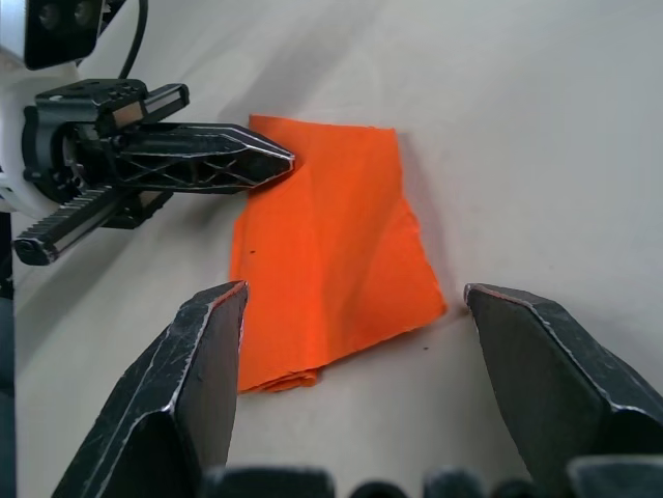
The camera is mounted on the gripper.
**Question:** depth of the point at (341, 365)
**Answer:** About 12.4 centimetres.

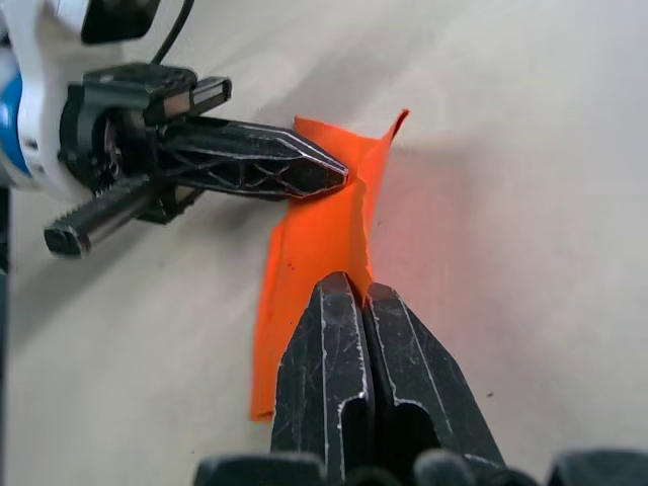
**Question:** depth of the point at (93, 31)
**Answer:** About 14.1 centimetres.

